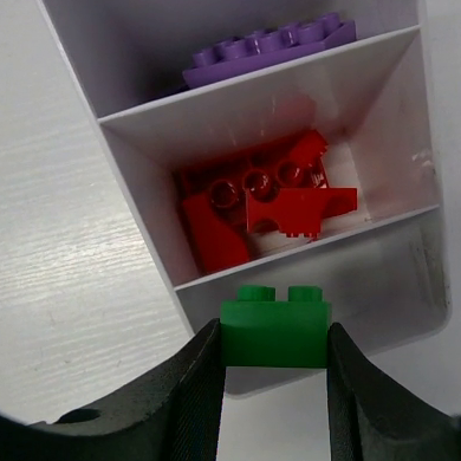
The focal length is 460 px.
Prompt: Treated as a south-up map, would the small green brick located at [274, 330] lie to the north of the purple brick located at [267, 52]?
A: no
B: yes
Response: B: yes

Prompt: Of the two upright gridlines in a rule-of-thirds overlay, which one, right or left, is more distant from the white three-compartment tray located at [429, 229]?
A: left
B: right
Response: A: left

